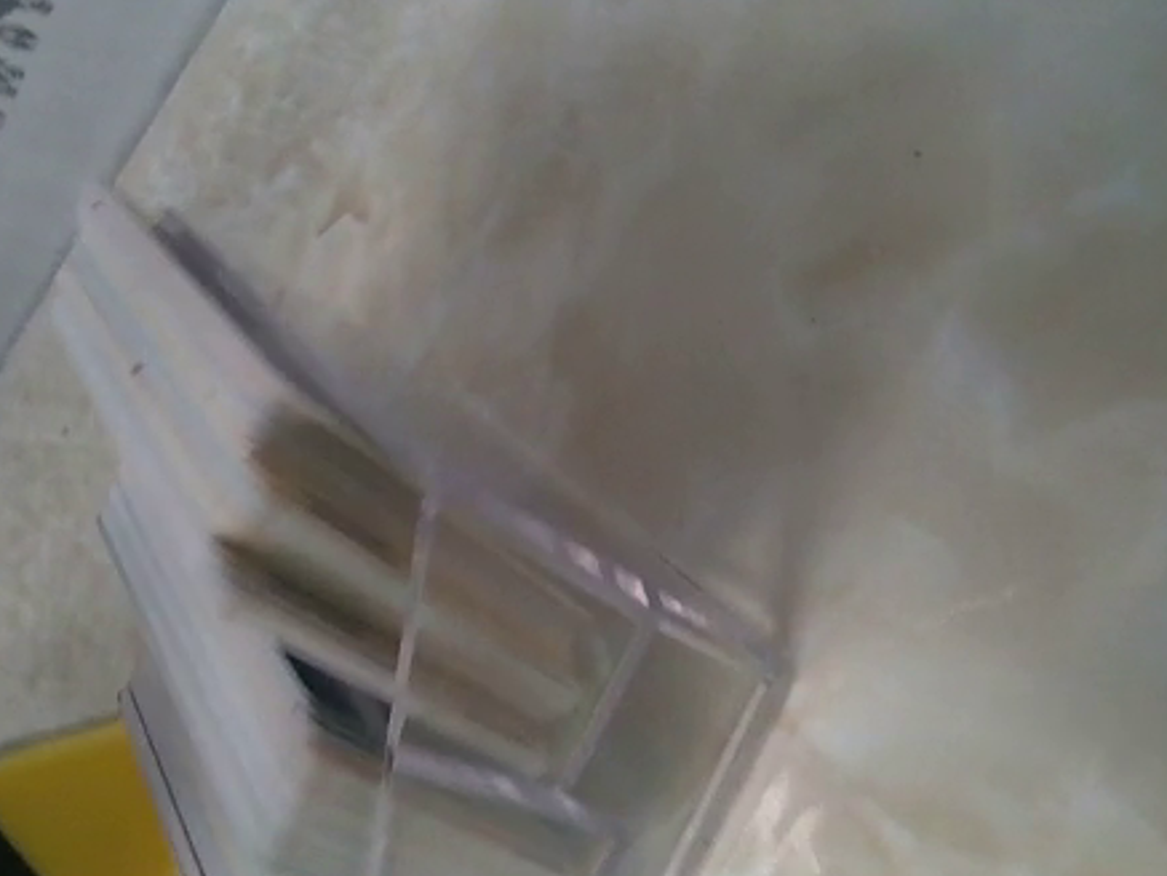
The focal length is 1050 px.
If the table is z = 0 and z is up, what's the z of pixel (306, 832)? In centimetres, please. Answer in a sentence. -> It's 6.3 cm up.
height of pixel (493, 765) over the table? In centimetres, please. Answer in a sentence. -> Its height is 4.1 cm.
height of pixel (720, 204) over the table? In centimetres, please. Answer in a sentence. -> Its height is 0.0 cm.
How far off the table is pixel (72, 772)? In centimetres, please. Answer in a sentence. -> It's 5.4 cm up.
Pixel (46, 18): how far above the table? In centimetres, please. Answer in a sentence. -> Its height is 3.9 cm.
